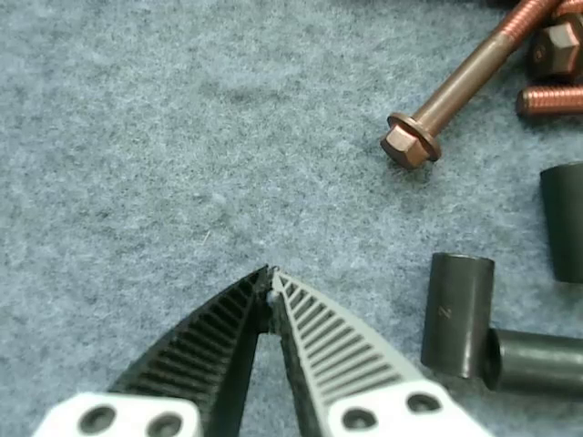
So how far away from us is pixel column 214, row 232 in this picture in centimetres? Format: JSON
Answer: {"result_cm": 14.5}
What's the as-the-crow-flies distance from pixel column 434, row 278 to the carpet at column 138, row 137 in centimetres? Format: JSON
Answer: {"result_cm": 11.4}
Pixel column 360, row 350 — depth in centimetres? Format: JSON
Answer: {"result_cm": 8.8}
